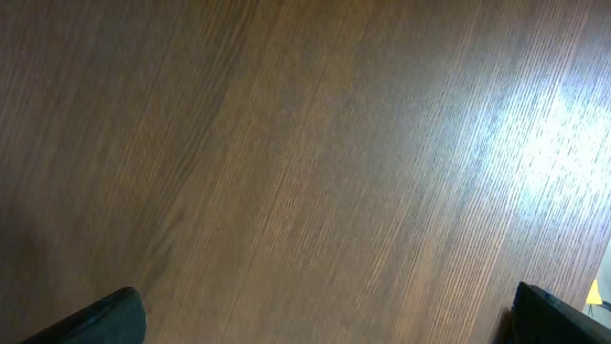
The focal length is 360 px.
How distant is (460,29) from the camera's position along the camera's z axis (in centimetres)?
32.8

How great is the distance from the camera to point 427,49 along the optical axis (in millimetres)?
329

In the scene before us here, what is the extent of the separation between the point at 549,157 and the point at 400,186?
141 mm

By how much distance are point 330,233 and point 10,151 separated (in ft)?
1.023

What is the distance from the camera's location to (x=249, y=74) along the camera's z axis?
0.334 m

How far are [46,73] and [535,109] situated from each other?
458 mm

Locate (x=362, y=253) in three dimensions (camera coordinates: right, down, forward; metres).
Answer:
(0.053, 0.075, 0.330)

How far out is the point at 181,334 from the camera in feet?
1.101

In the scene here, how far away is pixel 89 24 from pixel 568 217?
482 mm

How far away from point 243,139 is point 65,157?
0.555 feet

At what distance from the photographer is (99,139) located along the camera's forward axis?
33.9cm

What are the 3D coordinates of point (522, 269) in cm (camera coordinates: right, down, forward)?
(20.1, 9.1, 32.4)

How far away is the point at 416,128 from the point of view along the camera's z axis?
329 mm

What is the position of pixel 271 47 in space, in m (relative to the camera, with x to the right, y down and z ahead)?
(-0.031, -0.115, 0.333)

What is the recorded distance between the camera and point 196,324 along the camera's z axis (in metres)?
0.335

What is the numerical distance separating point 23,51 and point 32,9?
0.040 metres

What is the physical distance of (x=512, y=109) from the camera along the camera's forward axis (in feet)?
1.069

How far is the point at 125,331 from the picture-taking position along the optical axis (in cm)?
8.5
